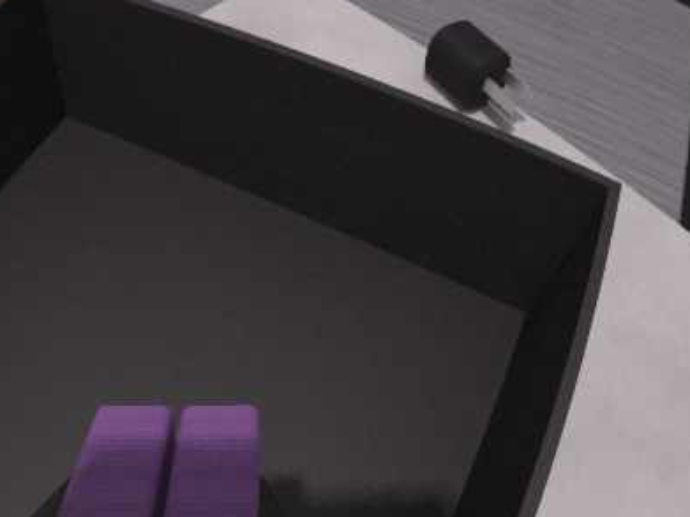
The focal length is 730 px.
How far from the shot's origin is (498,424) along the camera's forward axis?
0.699 ft

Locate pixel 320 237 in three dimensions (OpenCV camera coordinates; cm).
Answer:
(-0.9, -0.8, 26.2)

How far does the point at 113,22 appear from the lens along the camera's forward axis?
0.736 feet

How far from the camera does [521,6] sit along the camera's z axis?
1.221 feet

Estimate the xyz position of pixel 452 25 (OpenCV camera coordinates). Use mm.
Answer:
(48, -99, 300)

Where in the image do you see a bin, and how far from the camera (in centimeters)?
(71,290), 23.5 centimeters

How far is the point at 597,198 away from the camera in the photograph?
202 mm

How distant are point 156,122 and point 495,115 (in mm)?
148

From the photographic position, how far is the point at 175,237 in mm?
253

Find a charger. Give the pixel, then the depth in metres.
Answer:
[473, 69], 0.291 metres

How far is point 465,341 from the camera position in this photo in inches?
9.71

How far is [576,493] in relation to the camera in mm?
225

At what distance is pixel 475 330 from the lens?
0.250 meters
